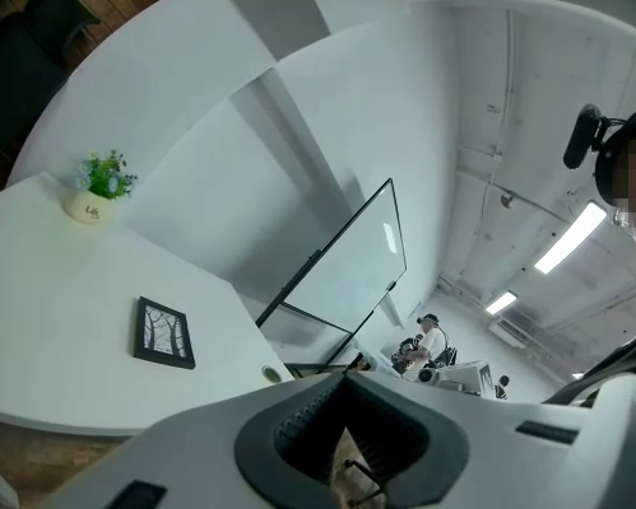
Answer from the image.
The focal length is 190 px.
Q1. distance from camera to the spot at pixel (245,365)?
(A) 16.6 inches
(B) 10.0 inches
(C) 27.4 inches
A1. A

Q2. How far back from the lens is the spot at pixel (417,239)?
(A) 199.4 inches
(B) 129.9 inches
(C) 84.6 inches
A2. C

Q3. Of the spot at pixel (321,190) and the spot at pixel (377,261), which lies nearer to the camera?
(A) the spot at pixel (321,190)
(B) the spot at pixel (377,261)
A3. A

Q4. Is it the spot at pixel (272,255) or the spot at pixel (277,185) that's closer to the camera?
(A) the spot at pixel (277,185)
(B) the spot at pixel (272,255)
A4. A

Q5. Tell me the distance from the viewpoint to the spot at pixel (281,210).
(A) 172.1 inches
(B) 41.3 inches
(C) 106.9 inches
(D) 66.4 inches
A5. B

